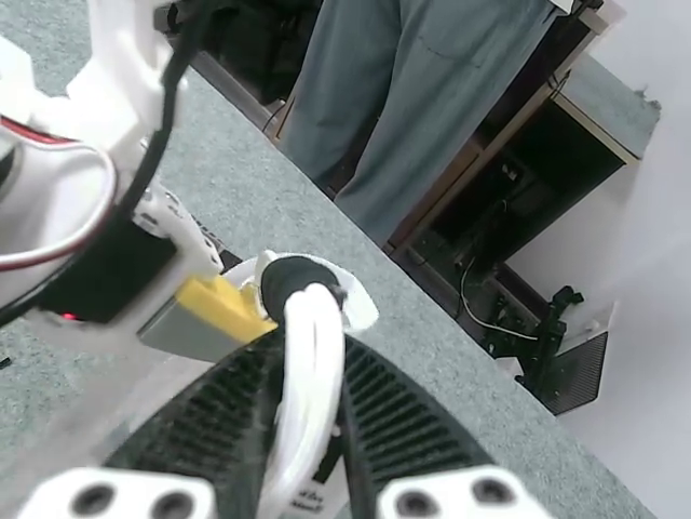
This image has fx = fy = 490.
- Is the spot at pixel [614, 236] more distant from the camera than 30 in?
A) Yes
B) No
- A) Yes
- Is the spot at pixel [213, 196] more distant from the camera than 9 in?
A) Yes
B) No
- A) Yes
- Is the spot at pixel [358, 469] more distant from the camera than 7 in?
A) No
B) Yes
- A) No
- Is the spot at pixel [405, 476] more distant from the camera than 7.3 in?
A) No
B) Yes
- A) No
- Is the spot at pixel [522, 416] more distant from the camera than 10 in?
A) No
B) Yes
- B) Yes
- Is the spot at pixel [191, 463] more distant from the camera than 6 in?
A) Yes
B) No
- B) No
